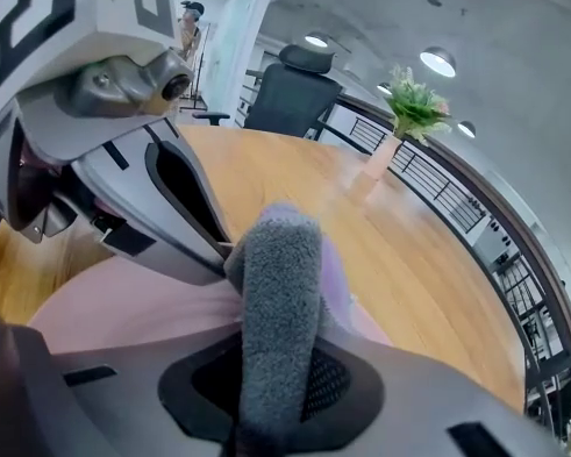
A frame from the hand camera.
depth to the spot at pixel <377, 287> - 18.3cm
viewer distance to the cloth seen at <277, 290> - 6.4cm
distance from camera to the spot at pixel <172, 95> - 7.0cm
